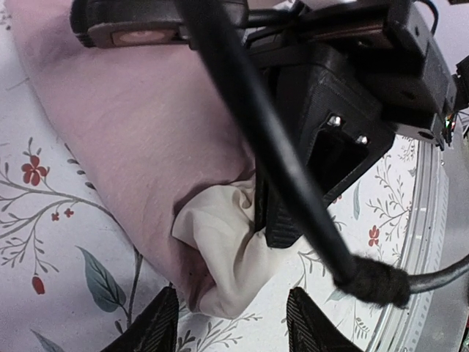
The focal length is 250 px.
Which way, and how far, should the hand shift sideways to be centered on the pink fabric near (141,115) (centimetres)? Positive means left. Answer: +4.2
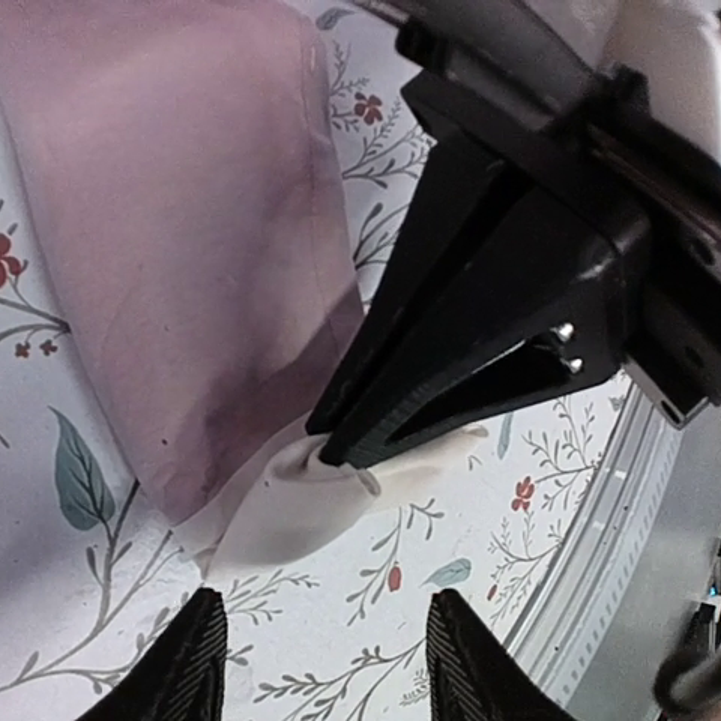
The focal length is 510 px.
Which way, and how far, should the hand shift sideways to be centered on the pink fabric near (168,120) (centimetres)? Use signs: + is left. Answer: +4.4
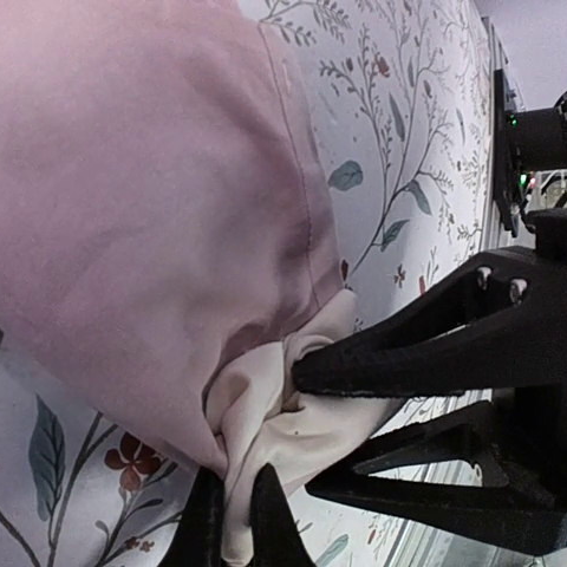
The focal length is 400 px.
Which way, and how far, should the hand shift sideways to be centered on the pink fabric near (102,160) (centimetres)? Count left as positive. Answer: +2.7
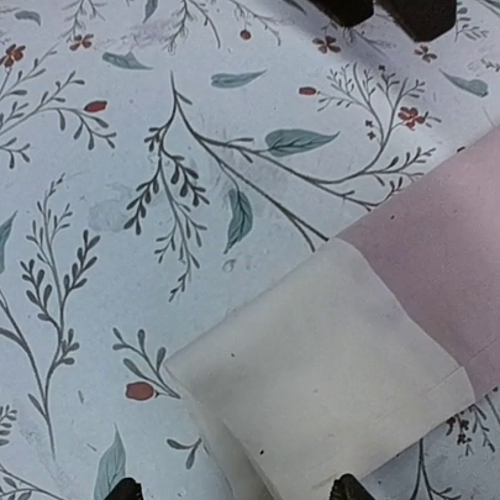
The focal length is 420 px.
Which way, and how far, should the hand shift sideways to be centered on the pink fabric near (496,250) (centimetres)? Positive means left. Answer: -10.5
